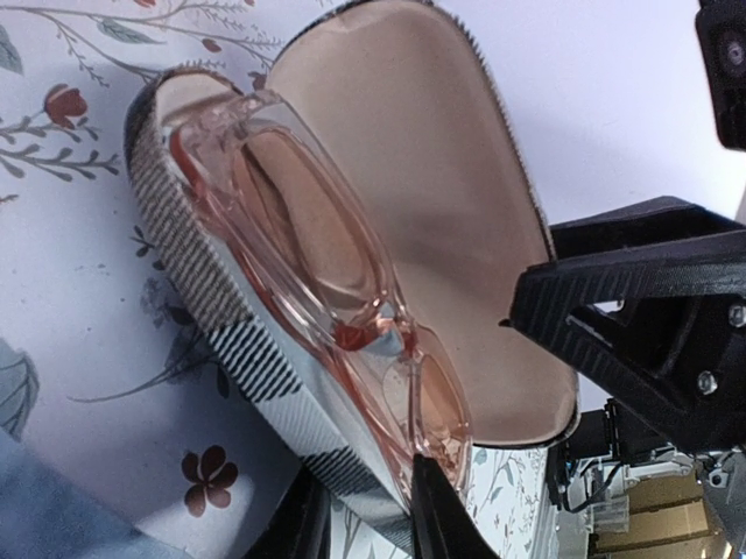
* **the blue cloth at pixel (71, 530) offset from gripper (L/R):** left: 0.055 metres
